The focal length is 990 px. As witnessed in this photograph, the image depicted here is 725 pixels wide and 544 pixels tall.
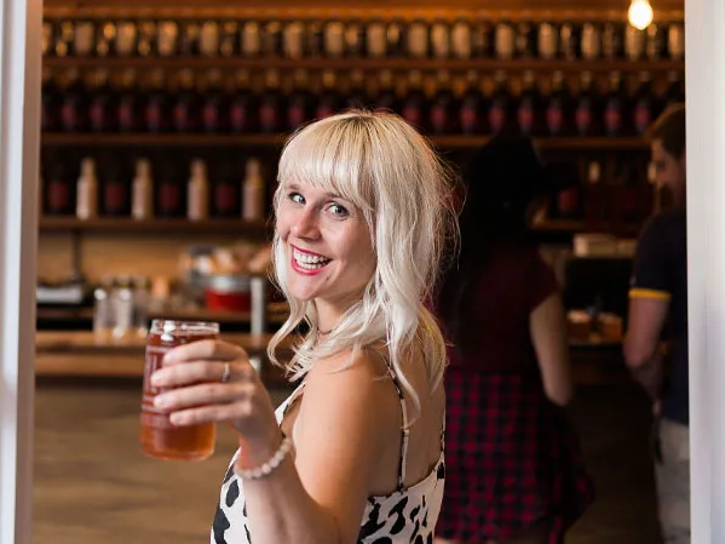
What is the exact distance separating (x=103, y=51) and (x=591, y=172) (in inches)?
103

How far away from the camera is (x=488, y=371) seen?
2.41 meters

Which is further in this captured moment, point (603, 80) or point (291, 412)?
point (603, 80)

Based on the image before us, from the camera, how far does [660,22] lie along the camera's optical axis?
5.06m

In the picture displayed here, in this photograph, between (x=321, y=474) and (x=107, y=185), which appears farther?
(x=107, y=185)

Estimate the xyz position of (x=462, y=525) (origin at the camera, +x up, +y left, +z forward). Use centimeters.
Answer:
(-62, -24, 242)

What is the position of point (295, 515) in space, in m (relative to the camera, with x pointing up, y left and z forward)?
(-0.25, 0.07, 1.03)

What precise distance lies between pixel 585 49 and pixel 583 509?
10.3ft

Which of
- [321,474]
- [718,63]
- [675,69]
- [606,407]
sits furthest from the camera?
[675,69]

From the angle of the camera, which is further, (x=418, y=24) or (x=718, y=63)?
(x=418, y=24)

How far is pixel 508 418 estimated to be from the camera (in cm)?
241

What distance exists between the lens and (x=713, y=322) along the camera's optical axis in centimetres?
156

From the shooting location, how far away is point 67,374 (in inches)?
128

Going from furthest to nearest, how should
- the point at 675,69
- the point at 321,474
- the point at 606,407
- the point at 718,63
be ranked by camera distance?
1. the point at 675,69
2. the point at 606,407
3. the point at 718,63
4. the point at 321,474

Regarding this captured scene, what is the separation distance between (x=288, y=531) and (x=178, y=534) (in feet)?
6.59

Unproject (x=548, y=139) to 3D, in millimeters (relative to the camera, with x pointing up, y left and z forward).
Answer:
(662, -935, 4991)

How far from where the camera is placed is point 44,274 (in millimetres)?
5538

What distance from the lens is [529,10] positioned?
519 centimetres

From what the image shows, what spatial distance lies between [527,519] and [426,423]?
1171 mm

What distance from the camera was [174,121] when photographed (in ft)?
17.1

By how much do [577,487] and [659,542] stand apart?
769 mm

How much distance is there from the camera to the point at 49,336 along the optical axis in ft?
12.9

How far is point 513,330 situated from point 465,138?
8.91 feet
